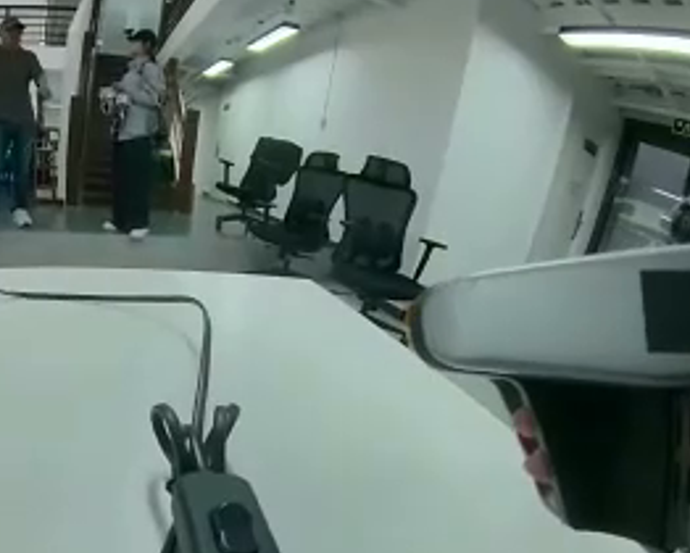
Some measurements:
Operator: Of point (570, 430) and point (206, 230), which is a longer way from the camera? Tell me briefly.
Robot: Looks like point (206, 230).
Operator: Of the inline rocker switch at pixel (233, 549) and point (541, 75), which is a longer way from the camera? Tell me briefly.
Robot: Looks like point (541, 75).
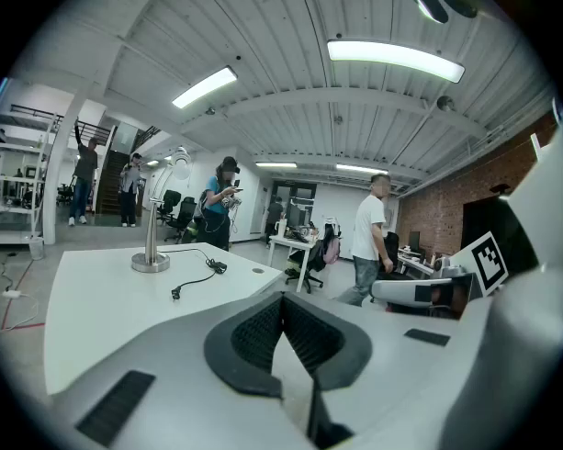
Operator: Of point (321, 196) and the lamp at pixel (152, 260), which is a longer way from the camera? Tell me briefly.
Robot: Looks like point (321, 196).
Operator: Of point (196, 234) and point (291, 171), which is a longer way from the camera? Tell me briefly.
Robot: Looks like point (291, 171).
